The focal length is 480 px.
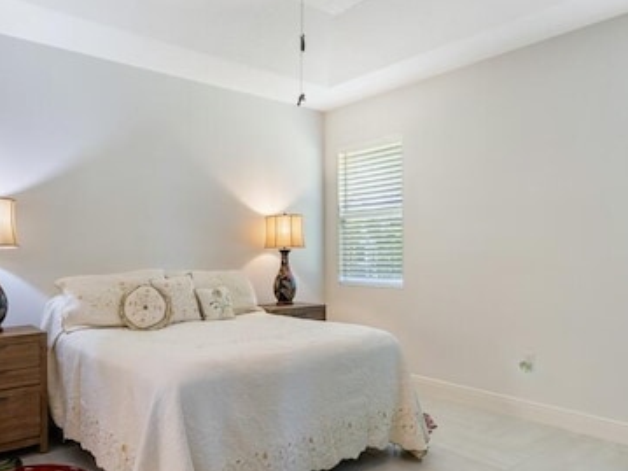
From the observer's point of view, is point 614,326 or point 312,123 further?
point 312,123

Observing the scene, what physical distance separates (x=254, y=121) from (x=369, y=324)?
2256 millimetres

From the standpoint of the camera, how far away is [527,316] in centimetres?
384

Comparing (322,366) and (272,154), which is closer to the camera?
(322,366)

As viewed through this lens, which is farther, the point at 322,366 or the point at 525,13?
the point at 525,13

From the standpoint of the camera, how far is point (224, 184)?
436 cm

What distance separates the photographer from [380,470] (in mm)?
2722

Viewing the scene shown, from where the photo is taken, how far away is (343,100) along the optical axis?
4996 millimetres

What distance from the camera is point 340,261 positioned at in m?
5.18

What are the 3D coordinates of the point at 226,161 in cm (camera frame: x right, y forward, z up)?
(-83, 438, 66)

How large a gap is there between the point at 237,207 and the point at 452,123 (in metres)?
1.94

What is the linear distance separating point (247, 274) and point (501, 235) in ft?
6.98

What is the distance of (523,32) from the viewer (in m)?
3.74

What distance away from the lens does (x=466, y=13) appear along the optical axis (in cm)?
358

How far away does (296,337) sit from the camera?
2.73 meters

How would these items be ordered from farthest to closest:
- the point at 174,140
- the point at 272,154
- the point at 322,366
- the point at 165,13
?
the point at 272,154, the point at 174,140, the point at 165,13, the point at 322,366

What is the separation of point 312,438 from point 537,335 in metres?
2.13

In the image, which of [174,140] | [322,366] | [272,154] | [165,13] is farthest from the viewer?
[272,154]

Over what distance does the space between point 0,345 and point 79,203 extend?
4.19 feet

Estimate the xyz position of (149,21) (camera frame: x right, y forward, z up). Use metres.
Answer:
(-1.14, 3.22, 1.44)

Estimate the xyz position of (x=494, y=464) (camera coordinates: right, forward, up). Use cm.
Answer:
(100, 289, -133)

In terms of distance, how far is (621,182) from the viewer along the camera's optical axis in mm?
3516

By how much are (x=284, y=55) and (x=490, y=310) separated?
2600mm
